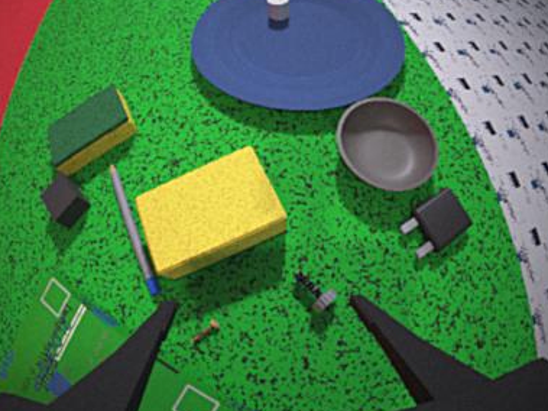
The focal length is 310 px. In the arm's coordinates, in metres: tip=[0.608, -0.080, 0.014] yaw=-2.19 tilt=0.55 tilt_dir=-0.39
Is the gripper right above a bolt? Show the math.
Bolt: at (320, 297)
Spot straight below the gripper: (273, 308)
Offset right in the image ≈ 0.033 m
Offset up in the image ≈ 0.006 m
Image right, in the arm's axes = (cos(yaw), sin(yaw)) = (cos(-2.19), sin(-2.19)) = (-0.580, -0.814)
Image up, in the arm's axes = (-sin(yaw), cos(yaw)) = (0.814, -0.580)
Move = offset right × image right + offset up × image up = 0.033 × (-0.580, -0.814) + 0.006 × (0.814, -0.580) = (-0.014, -0.030) m
Target = tip + move = (0.608, -0.080) + (-0.014, -0.030) = (0.594, -0.110) m
Distance to move = √((-0.014)² + (-0.030)²) = 0.033 m
Lined up (within 0.02 m)? 0.033 ≥ 0.02, so no
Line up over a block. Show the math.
Block: at (64, 201)
Spot straight below the gripper: (273, 308)
Offset right in the image ≈ -0.177 m
Offset up in the image ≈ 0.085 m
Image right, in the arm's axes = (cos(yaw), sin(yaw)) = (cos(-2.19), sin(-2.19)) = (-0.580, -0.814)
Image up, in the arm's axes = (-sin(yaw), cos(yaw)) = (0.814, -0.580)
Move = offset right × image right + offset up × image up = -0.177 × (-0.580, -0.814) + 0.085 × (0.814, -0.580) = (0.172, 0.095) m
Target = tip + move = (0.608, -0.080) + (0.172, 0.095) = (0.780, 0.015) m
Distance to move = √(0.172² + 0.095²) = 0.196 m
Lined up to begin with (within 0.02 m)? 0.196 ≥ 0.02, so no
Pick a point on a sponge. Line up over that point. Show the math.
Sponge: at (210, 214)
Spot straight below the gripper: (273, 308)
Offset right in the image ≈ -0.038 m
Offset up in the image ≈ 0.062 m
Image right, in the arm's axes = (cos(yaw), sin(yaw)) = (cos(-2.19), sin(-2.19)) = (-0.580, -0.814)
Image up, in the arm's axes = (-sin(yaw), cos(yaw)) = (0.814, -0.580)
Move = offset right × image right + offset up × image up = -0.038 × (-0.580, -0.814) + 0.062 × (0.814, -0.580) = (0.073, -0.005) m
Target = tip + move = (0.608, -0.080) + (0.073, -0.005) = (0.681, -0.085) m
Distance to move = √(0.073² + (-0.005)²) = 0.073 m
Lined up to begin with (within 0.02 m)? 0.073 ≥ 0.02, so no
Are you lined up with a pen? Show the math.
Pen: at (133, 233)
Spot straight below the gripper: (273, 308)
Offset right in the image ≈ -0.110 m
Offset up in the image ≈ 0.059 m
Image right, in the arm's axes = (cos(yaw), sin(yaw)) = (cos(-2.19), sin(-2.19)) = (-0.580, -0.814)
Image up, in the arm's axes = (-sin(yaw), cos(yaw)) = (0.814, -0.580)
Move = offset right × image right + offset up × image up = -0.110 × (-0.580, -0.814) + 0.059 × (0.814, -0.580) = (0.112, 0.055) m
Target = tip + move = (0.608, -0.080) + (0.112, 0.055) = (0.720, -0.025) m
Distance to move = √(0.112² + 0.055²) = 0.125 m
Lined up (within 0.02 m)? 0.125 ≥ 0.02, so no
